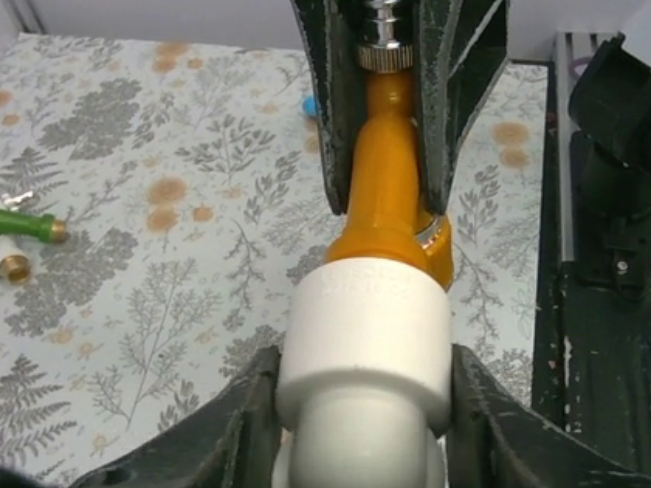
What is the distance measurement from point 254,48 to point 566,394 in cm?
57.9

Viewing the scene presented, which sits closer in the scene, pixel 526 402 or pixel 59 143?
pixel 526 402

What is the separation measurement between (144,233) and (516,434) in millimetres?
535

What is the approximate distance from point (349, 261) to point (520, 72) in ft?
2.13

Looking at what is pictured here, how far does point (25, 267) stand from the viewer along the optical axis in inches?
21.64

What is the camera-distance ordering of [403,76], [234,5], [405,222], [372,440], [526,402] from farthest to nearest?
[234,5], [526,402], [403,76], [405,222], [372,440]

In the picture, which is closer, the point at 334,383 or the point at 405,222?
the point at 334,383

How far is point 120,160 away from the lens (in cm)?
66.3

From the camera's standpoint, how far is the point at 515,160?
0.60 metres

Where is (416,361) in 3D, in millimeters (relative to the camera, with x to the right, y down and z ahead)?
(17, 22, 113)

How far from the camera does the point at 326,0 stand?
0.582ft

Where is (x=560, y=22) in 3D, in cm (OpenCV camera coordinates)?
(29.0, -27.3, 74.3)

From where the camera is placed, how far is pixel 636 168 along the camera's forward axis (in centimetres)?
45.9

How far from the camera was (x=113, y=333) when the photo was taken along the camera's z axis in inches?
19.95

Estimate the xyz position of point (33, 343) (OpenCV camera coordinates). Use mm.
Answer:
(-237, 82, 508)

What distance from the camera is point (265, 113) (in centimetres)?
69.6

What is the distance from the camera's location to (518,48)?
0.78 m

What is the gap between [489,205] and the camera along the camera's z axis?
56.0 centimetres

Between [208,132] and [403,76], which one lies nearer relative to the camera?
[403,76]

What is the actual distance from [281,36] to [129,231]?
0.38 metres

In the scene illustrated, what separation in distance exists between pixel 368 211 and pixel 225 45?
0.77 m

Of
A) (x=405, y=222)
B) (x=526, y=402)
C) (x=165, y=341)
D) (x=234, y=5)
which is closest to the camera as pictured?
(x=405, y=222)

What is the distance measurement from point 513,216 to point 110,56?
0.56 m
